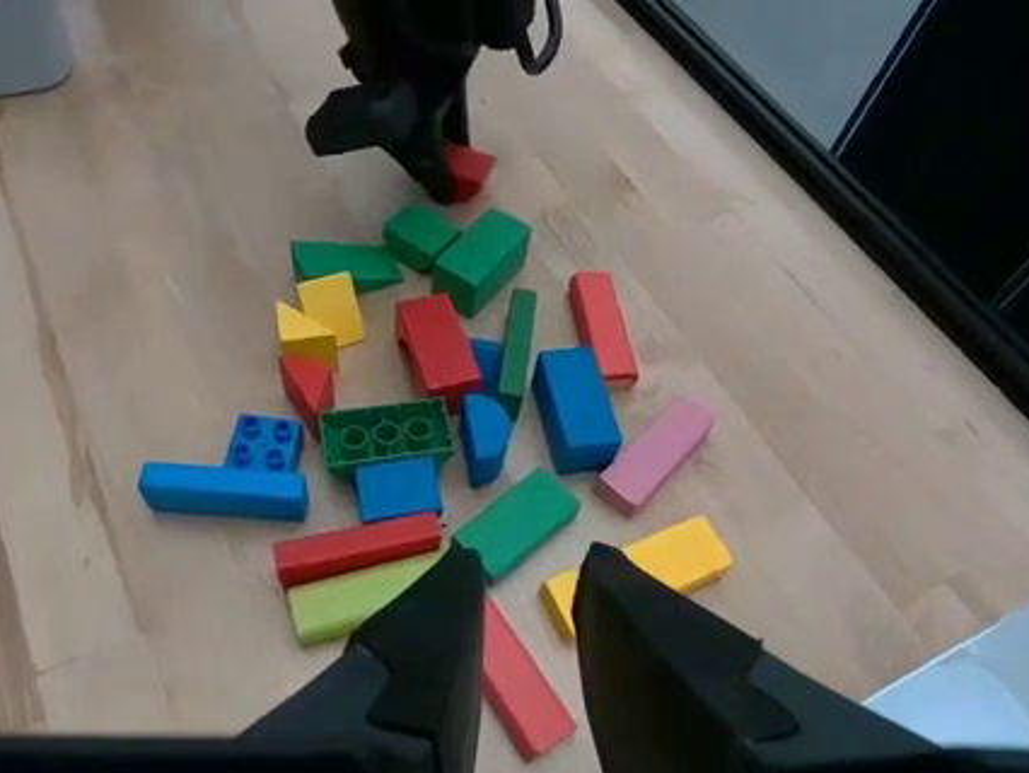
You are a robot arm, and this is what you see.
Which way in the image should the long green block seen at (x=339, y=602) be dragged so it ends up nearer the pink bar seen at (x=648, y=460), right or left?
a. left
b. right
b.
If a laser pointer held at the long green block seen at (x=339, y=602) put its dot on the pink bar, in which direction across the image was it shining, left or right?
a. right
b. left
a.
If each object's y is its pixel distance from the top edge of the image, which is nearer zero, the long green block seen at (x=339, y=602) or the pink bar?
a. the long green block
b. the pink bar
b.
